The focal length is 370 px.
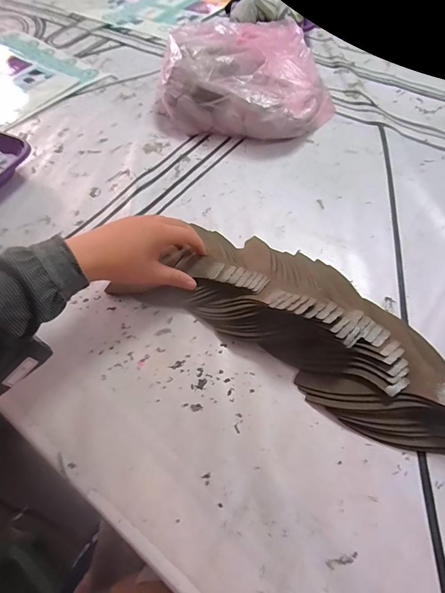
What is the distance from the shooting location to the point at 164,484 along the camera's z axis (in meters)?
0.350

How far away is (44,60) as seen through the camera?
2.879 feet

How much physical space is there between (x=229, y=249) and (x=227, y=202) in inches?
4.51

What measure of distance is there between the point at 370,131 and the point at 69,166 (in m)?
0.535

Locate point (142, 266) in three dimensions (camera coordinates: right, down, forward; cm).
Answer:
(-8.8, -3.3, 40.4)

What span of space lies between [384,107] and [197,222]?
1.480 ft

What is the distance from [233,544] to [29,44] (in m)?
1.186

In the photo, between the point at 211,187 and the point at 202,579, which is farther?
the point at 211,187

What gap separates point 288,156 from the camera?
62.4cm

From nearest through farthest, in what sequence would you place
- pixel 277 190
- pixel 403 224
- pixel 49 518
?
pixel 403 224, pixel 277 190, pixel 49 518

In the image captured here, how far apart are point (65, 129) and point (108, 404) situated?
0.570m

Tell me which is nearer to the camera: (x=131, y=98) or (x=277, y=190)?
(x=277, y=190)

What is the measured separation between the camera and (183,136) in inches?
26.50

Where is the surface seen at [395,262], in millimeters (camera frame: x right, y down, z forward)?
(227, -45, 481)

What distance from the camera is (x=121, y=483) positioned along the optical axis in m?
0.350

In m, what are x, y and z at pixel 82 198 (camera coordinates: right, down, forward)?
(-0.226, -0.158, 0.590)

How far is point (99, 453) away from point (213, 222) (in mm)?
338

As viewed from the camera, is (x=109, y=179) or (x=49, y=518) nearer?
(x=109, y=179)

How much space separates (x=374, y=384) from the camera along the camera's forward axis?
14.26 inches

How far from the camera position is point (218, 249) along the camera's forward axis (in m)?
0.480

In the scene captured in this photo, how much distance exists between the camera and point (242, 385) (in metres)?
0.396

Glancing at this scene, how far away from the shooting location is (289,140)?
25.40 inches

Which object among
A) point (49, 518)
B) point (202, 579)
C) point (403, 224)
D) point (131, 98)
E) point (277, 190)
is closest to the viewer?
point (202, 579)
